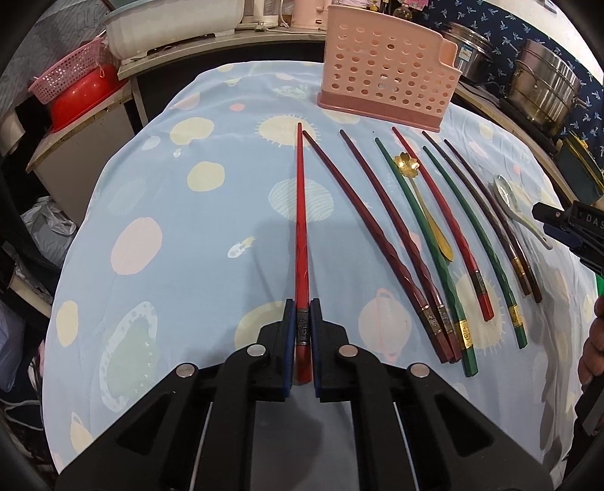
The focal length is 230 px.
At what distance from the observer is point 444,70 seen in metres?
0.19

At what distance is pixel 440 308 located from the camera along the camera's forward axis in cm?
13.0

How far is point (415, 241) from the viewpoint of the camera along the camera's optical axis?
0.16m

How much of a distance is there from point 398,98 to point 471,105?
0.49m

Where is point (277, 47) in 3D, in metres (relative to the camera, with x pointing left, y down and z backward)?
(0.075, -0.595, -0.508)

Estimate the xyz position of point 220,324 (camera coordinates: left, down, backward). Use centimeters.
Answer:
(4.6, 4.4, -11.8)

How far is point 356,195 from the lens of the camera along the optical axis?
0.18 meters

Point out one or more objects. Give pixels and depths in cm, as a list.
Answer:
- tablecloth (181,242): 14.2 cm
- pink holder (385,81): 22.4 cm

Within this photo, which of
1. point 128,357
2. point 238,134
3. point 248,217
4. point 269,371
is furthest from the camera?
point 238,134

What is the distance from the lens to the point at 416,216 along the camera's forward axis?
17.3cm

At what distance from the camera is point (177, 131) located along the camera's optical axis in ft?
0.70

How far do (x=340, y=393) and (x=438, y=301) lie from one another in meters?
0.10

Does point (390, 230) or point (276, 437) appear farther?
point (390, 230)

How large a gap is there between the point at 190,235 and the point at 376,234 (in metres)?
0.13

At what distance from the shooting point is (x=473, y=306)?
0.13m

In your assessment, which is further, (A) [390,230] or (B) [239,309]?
(A) [390,230]

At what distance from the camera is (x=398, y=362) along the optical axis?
0.375 feet

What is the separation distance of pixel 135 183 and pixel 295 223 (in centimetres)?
15.6
